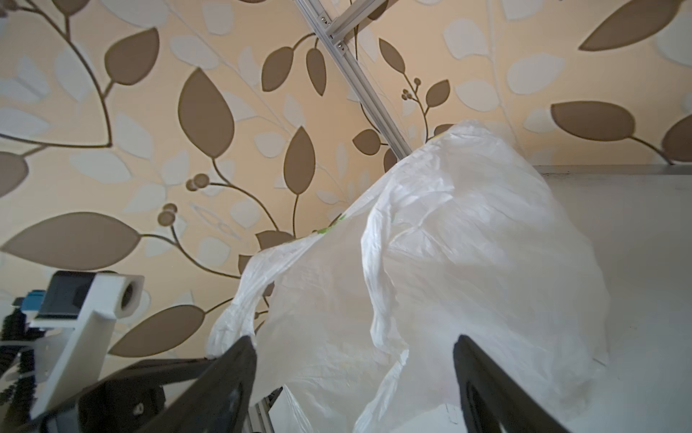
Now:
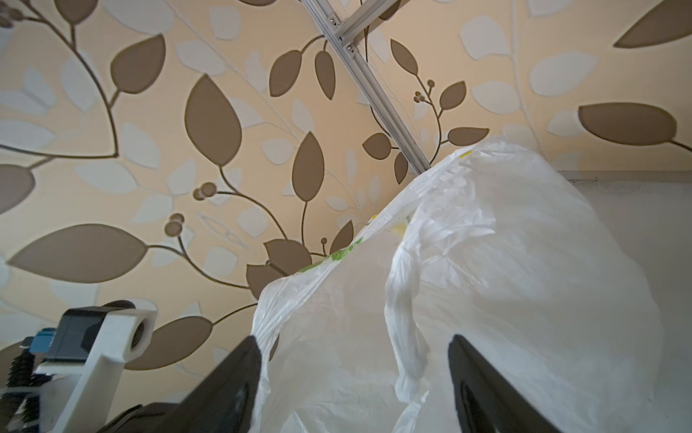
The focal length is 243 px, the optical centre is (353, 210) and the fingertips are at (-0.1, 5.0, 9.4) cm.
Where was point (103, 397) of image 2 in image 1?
[96, 351]
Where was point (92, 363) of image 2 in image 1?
[84, 318]
